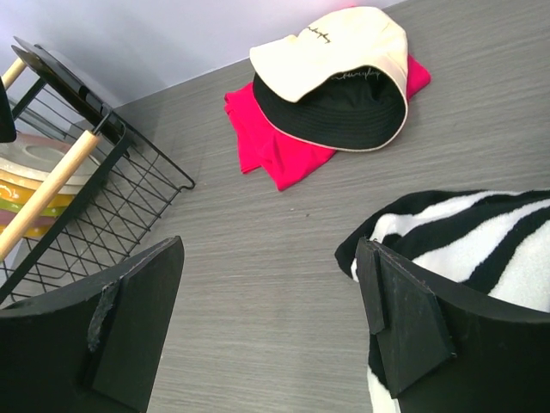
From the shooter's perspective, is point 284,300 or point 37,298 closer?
point 37,298

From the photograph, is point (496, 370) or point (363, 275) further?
point (363, 275)

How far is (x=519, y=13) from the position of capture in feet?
1.35

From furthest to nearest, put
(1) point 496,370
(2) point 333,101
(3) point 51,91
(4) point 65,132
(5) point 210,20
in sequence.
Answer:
(4) point 65,132 → (3) point 51,91 → (5) point 210,20 → (2) point 333,101 → (1) point 496,370

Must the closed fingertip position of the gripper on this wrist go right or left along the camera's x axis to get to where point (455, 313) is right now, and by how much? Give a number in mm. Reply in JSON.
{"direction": "right", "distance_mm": 42}

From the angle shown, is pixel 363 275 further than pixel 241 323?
No

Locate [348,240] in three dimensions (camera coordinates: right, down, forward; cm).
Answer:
(8.1, 3.8, 37.7)

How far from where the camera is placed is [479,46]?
0.42m

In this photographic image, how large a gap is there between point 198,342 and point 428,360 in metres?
0.40

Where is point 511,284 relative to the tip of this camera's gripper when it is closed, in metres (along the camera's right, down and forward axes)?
(0.139, 0.027, 0.043)

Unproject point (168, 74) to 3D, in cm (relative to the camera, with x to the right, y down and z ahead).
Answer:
(-22.6, -27.4, 69.7)

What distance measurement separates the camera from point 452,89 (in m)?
0.41

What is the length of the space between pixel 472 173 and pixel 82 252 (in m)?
0.64

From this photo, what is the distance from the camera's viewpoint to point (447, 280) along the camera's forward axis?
0.320ft

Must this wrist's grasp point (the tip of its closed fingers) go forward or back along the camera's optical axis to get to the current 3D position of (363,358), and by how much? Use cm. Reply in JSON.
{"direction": "forward", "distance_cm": 18.8}

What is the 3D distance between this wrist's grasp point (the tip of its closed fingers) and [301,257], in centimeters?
27.2

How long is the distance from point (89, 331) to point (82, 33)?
0.73m

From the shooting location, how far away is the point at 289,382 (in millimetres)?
361

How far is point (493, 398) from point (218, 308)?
0.41m

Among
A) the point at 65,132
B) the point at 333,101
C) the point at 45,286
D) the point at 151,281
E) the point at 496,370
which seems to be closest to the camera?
the point at 496,370

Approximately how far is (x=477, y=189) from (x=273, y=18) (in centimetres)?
43.1

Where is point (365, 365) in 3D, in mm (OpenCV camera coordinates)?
(89, 159, 334)

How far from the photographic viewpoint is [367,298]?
145 millimetres

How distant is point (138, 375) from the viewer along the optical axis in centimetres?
10.4

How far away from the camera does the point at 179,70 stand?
68.4 centimetres

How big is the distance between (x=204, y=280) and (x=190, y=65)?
440 millimetres

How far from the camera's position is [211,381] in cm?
40.3
